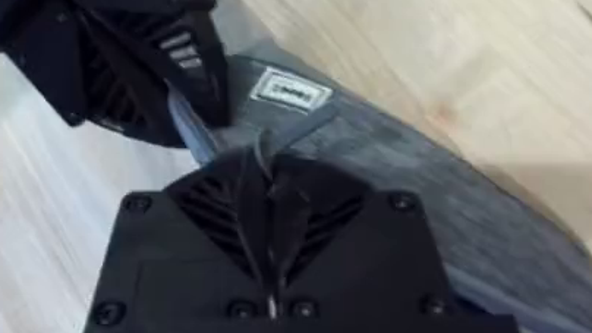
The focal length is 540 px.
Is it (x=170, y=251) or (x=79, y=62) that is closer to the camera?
(x=170, y=251)

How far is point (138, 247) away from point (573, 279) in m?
0.191

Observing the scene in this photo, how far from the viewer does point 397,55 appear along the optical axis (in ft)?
0.975

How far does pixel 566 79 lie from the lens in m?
0.275

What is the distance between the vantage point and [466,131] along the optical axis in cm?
28.8

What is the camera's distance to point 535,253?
9.49 inches

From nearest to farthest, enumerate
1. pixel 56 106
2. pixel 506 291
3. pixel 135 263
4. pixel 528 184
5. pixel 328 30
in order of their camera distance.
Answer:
pixel 135 263, pixel 506 291, pixel 56 106, pixel 528 184, pixel 328 30

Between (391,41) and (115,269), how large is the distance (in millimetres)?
209

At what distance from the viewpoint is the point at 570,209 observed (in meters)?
0.276

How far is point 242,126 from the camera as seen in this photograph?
24.8 cm

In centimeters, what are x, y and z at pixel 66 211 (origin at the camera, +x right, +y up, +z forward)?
(-15.5, -3.1, 35.8)

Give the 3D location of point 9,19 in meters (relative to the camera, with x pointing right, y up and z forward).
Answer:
(-0.130, 0.066, 0.232)

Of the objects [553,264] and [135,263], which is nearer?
[135,263]

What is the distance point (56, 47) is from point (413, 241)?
0.597 feet

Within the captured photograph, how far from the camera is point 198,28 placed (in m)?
0.231

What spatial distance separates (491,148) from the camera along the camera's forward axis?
0.935 ft

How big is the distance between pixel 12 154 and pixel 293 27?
221 millimetres

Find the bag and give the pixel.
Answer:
[452, 226]
